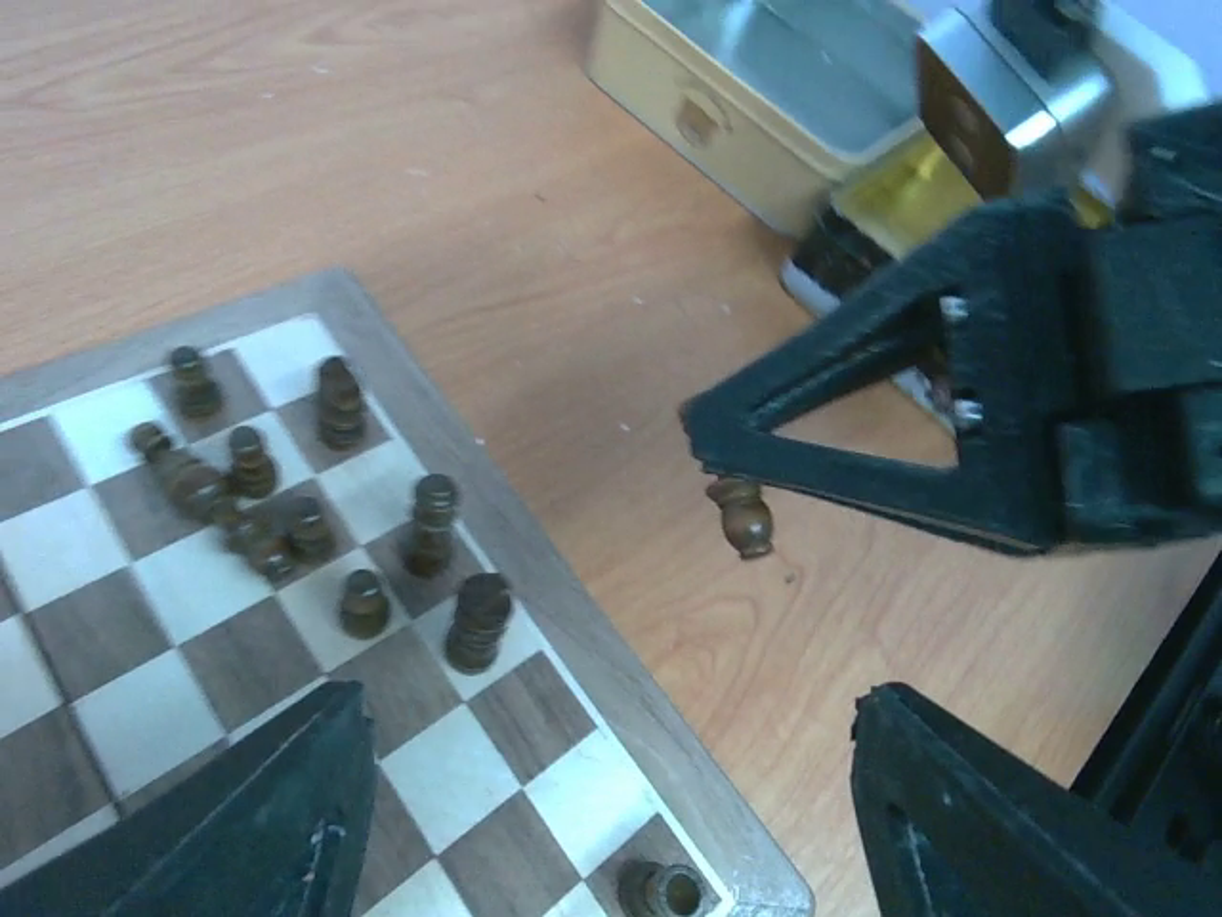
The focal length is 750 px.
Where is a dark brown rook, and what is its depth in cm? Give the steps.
Location: (485, 602)
Endpoints: (453, 616), (507, 630)
Size in the image = √((507 − 453)² + (630 − 616)²) = 56 px
Real size ≈ 1.5 cm
Depth = focal length × real size / size in the image = 750 × 1.5 / 56 = 20.1 cm
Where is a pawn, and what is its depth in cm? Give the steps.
Location: (745, 511)
Endpoints: (728, 478), (761, 555)
Size in the image = √((761 − 728)² + (555 − 478)²) = 84 px
Real size ≈ 2.1 cm
Depth = focal length × real size / size in the image = 750 × 2.1 / 84 = 18.8 cm
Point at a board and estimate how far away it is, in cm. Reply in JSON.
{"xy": [545, 772], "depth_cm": 22.5}
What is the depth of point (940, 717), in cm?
7.9
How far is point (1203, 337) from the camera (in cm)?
10.9
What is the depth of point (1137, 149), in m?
0.118
